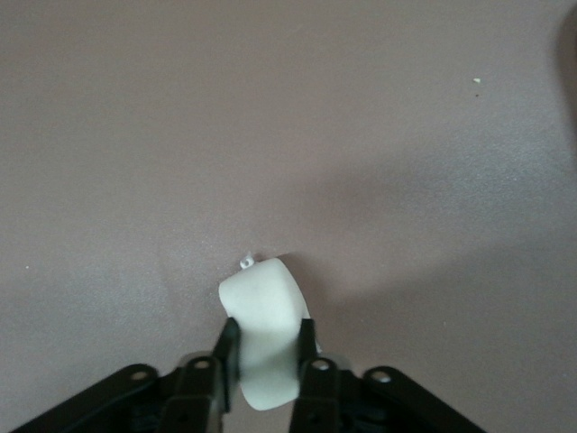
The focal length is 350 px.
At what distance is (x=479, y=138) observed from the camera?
17.7 centimetres

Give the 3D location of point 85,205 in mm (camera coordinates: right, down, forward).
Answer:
(-112, -8, 189)

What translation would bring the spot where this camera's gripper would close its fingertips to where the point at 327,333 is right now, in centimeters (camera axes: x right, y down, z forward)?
(2.9, -0.5, 1.3)

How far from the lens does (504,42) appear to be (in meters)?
0.179

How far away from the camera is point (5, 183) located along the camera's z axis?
0.193 meters

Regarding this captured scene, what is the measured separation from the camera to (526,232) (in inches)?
6.82

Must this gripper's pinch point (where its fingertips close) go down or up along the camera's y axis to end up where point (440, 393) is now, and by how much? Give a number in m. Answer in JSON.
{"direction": "down", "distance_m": 0.024}

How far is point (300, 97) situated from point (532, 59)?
120mm

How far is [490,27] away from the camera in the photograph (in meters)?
0.180

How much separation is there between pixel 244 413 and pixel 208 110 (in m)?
0.160

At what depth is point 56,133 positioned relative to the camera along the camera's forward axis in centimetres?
19.3

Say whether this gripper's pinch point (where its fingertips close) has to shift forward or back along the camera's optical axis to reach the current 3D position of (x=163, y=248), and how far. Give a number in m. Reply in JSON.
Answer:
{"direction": "forward", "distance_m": 0.021}

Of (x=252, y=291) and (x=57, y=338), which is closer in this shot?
(x=252, y=291)

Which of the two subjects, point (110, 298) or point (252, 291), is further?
point (110, 298)

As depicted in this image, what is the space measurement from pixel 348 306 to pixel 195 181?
0.103 meters

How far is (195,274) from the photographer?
0.601 feet

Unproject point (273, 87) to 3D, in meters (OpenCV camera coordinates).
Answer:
(-0.009, -0.071, 0.186)

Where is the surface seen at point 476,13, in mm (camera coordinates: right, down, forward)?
(97, -108, 181)

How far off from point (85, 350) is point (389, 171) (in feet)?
0.610

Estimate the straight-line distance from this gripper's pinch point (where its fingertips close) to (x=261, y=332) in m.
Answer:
0.019

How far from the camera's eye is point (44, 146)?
0.193 meters

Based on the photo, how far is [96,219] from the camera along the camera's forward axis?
0.618 feet

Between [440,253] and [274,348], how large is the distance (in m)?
0.094

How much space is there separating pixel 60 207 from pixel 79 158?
0.095ft
